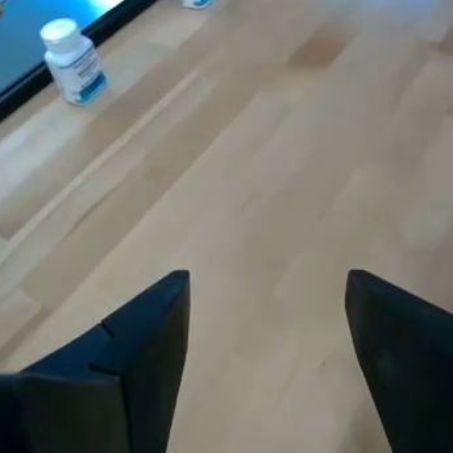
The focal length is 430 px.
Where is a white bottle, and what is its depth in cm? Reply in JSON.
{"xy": [71, 59], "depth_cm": 45.9}
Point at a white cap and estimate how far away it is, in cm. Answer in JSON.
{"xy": [59, 33], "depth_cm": 44.6}
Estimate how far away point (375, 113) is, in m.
0.446
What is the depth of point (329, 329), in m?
0.321
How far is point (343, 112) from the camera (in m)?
0.452
